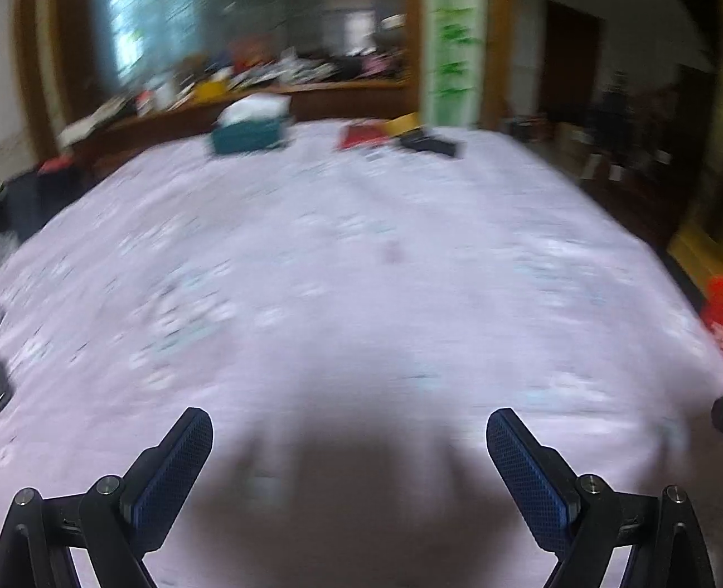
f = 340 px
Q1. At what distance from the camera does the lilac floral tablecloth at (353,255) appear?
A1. 29.3 centimeters

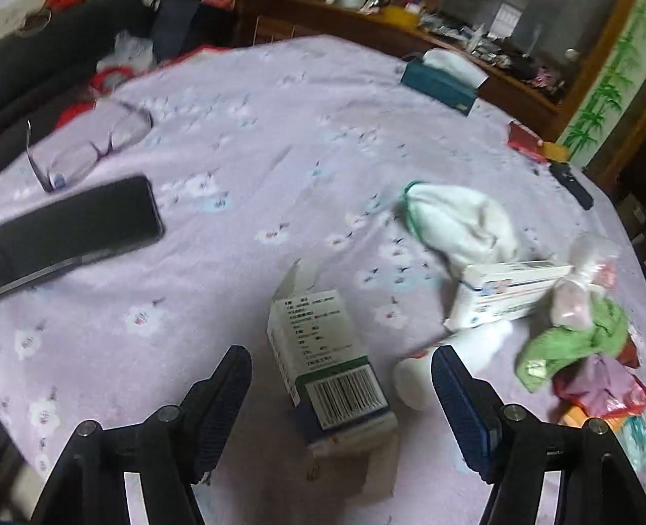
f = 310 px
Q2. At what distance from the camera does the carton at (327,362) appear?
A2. 13.2 centimeters

